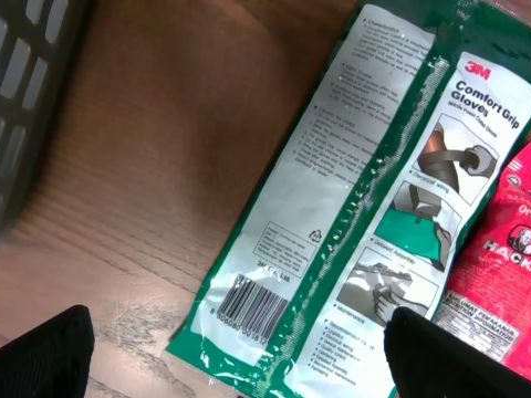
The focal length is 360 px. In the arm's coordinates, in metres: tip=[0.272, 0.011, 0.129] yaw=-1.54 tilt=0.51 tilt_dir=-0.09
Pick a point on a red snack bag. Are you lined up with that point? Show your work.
Red snack bag: pixel (513, 310)
Going straight down, the gripper lands at: (221, 262)
Gap right in the picture ~ 0.171 m
Gap up in the picture ~ -0.024 m
Picture right, in the arm's axes = (cos(yaw), sin(yaw)) = (cos(-1.54), sin(-1.54)) = (0.031, -1.000)
Picture up, in the arm's axes = (-sin(yaw), cos(yaw)) = (1.000, 0.031)
Move = gap right * picture right + gap up * picture up = 0.171 * (0.031, -1.000) + (-0.024) * (1.000, 0.031) = (-0.019, -0.172) m
Goal = tip + move = (0.272, 0.011) + (-0.019, -0.172) = (0.253, -0.161) m
Distance to move = sqrt((-0.019)**2 + (-0.172)**2) = 0.173 m
Lined up (within 0.02 m)? 0.173 >= 0.02, so no
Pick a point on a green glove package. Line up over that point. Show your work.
Green glove package: pixel (441, 75)
Going straight down, the gripper lands at: (221, 262)
Gap right in the picture ~ 0.138 m
Gap up in the picture ~ 0.120 m
Picture right, in the arm's axes = (cos(yaw), sin(yaw)) = (cos(-1.54), sin(-1.54)) = (0.031, -1.000)
Picture up, in the arm's axes = (-sin(yaw), cos(yaw)) = (1.000, 0.031)
Move = gap right * picture right + gap up * picture up = 0.138 * (0.031, -1.000) + 0.120 * (1.000, 0.031) = (0.124, -0.134) m
Goal = tip + move = (0.272, 0.011) + (0.124, -0.134) = (0.396, -0.123) m
Distance to move = sqrt(0.124**2 + (-0.134)**2) = 0.183 m
Lined up to begin with (within 0.02 m)? 0.183 >= 0.02, so no
